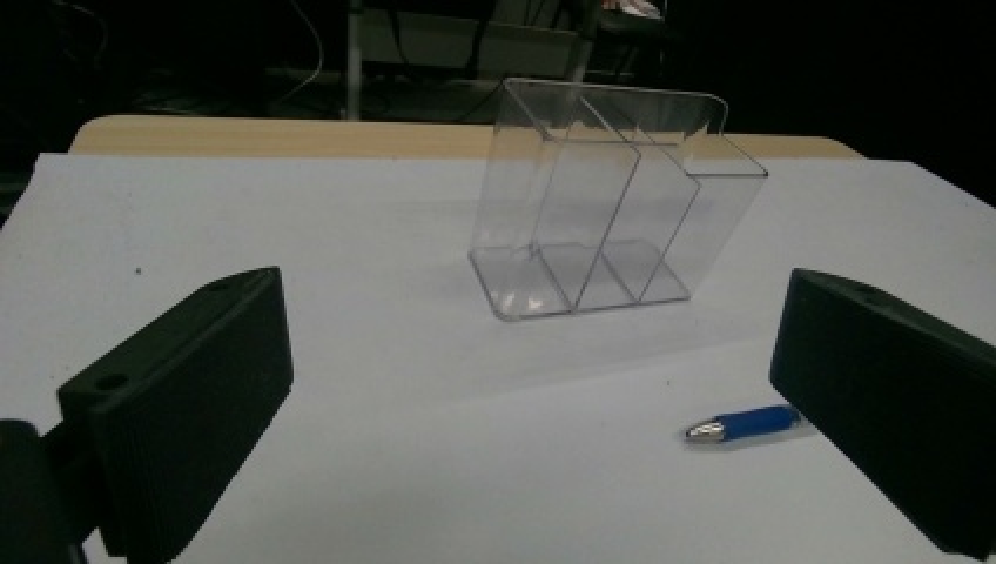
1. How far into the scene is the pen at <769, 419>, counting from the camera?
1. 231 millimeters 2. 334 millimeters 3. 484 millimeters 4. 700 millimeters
1.
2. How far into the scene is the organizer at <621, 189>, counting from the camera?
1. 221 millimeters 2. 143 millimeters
1.
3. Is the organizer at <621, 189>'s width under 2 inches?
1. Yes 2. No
2.
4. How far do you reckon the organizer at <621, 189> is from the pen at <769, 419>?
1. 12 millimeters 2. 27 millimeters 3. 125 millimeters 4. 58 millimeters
3.
